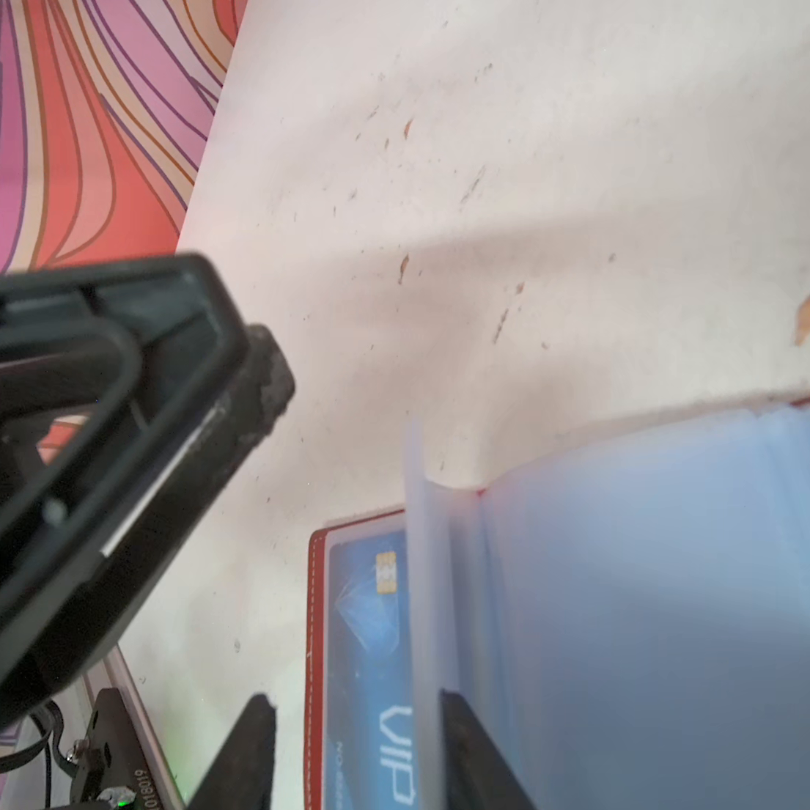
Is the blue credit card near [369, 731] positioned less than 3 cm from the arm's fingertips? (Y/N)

N

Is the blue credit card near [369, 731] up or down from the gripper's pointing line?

down

